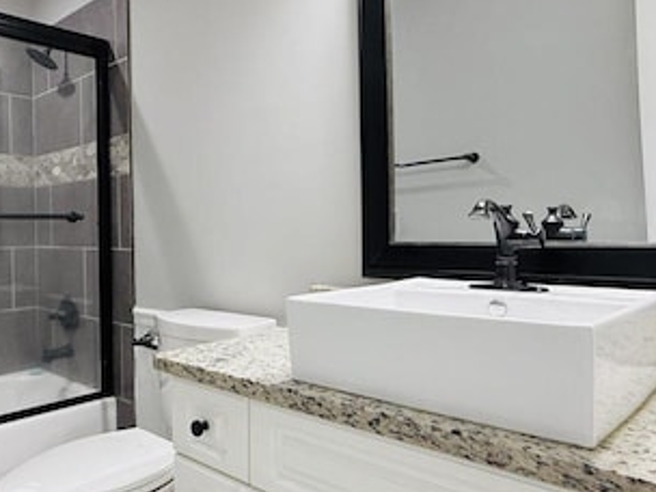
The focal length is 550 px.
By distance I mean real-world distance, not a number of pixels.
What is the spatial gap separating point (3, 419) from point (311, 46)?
5.51 ft

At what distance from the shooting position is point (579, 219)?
1.14 m

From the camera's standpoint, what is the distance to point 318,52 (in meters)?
1.47

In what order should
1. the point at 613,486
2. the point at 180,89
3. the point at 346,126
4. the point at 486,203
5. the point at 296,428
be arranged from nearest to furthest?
the point at 613,486 < the point at 296,428 < the point at 486,203 < the point at 346,126 < the point at 180,89

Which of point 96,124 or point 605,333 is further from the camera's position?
point 96,124

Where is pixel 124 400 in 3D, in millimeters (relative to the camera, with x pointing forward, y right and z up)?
(2136, -832, -621)

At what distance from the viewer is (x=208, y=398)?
39.1 inches

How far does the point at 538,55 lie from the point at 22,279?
2.06 metres

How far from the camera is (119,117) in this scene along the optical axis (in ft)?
6.90

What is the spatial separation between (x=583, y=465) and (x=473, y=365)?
0.52 ft

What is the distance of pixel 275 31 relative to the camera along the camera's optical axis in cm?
156

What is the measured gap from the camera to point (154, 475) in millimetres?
1343

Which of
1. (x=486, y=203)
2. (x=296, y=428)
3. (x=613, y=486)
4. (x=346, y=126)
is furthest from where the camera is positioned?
(x=346, y=126)

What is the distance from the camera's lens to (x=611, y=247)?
1.10m

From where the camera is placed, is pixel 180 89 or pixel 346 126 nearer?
pixel 346 126

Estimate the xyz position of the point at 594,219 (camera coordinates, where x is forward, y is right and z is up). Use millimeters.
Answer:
(1126, 489, 53)

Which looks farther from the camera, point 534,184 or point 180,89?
point 180,89

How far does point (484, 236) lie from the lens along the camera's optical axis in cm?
123

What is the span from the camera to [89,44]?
2098 mm

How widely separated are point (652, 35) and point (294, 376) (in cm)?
87

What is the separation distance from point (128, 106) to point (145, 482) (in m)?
1.40

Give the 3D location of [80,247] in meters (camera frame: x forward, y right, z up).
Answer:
(2.17, -1.04, 0.00)

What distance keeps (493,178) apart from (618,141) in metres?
0.23
